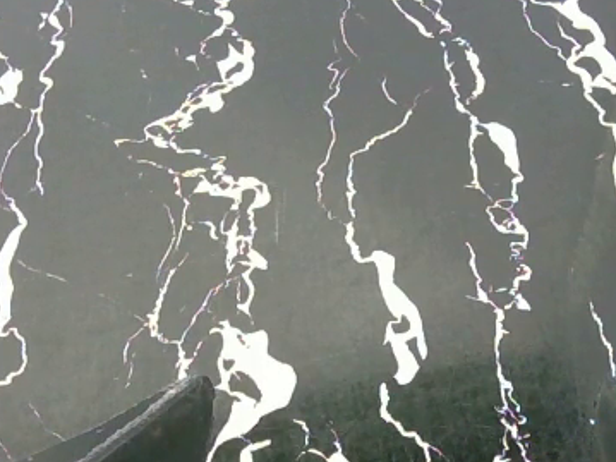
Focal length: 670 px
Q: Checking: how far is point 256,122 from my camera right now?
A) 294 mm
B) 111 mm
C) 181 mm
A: A) 294 mm
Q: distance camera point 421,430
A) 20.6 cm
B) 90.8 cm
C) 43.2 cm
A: A) 20.6 cm
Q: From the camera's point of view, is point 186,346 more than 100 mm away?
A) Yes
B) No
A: A) Yes
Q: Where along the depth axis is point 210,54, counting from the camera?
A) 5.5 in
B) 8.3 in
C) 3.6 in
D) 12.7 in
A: D) 12.7 in
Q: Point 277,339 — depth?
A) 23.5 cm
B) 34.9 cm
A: A) 23.5 cm
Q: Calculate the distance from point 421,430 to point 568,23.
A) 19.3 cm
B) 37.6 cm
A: A) 19.3 cm
